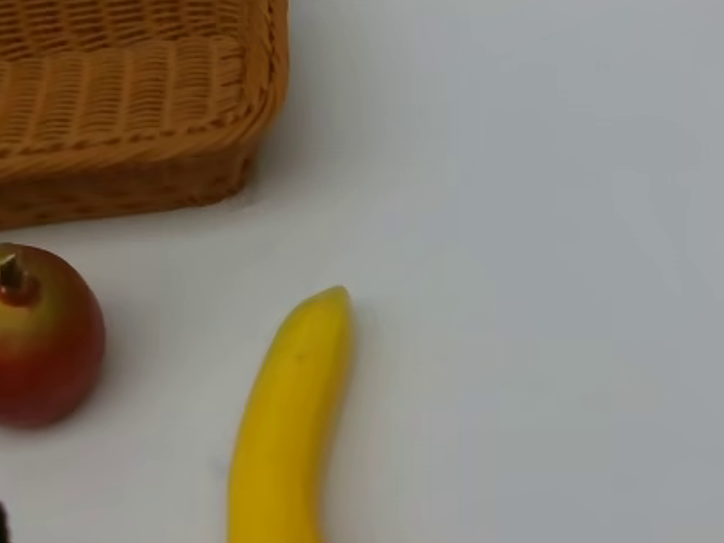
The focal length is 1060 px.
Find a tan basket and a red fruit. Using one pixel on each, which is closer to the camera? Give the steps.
Tan basket: pixel (96, 76), depth ≈ 62.1 cm
Red fruit: pixel (9, 333), depth ≈ 41.1 cm
Compare the depths: 41.1 < 62.1
Closer: red fruit
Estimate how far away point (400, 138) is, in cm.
55.7
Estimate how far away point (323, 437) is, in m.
0.424
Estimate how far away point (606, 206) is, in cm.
50.7
